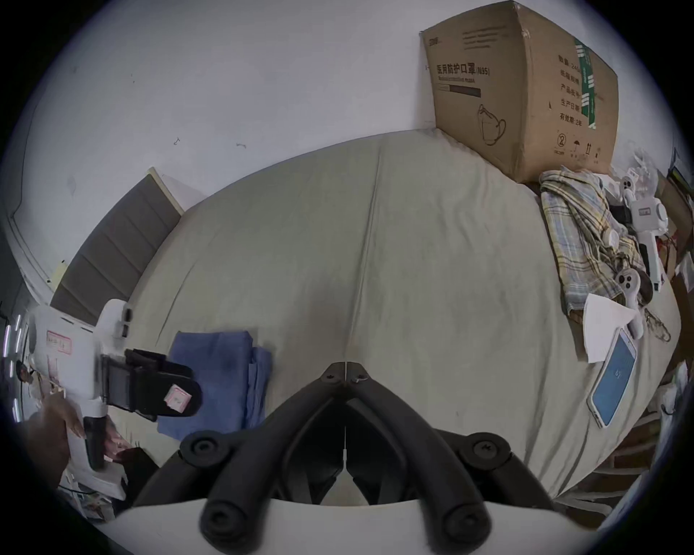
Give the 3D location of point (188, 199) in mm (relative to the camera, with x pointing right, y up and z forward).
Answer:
(-966, 476, 947)

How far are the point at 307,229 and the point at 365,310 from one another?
0.233 metres

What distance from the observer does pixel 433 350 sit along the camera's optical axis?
213mm

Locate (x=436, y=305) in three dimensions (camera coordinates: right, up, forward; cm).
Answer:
(11.4, -3.5, 24.6)

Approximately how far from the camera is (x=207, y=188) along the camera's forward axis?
91.8 centimetres

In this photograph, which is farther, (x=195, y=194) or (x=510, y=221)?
(x=195, y=194)

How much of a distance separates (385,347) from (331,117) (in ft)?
3.058

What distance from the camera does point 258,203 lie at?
0.589 meters

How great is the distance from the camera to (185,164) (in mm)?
779

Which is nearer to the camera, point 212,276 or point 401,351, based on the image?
point 401,351

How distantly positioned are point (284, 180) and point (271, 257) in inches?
16.26

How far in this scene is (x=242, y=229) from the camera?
0.509m

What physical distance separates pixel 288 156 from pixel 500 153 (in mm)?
875

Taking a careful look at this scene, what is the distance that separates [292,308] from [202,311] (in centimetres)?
22.3

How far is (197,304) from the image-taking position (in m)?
0.373

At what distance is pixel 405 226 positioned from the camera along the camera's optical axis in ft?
1.143

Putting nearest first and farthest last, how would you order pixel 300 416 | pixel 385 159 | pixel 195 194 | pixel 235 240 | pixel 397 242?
pixel 300 416, pixel 397 242, pixel 235 240, pixel 385 159, pixel 195 194

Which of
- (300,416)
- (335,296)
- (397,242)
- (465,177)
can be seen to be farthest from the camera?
(465,177)

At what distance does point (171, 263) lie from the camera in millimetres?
566

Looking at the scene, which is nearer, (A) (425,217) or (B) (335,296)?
(B) (335,296)

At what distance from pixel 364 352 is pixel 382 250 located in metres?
0.165

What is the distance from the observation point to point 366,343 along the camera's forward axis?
9.47 inches

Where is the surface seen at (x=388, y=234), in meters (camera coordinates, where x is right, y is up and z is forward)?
(0.071, 0.075, 0.346)
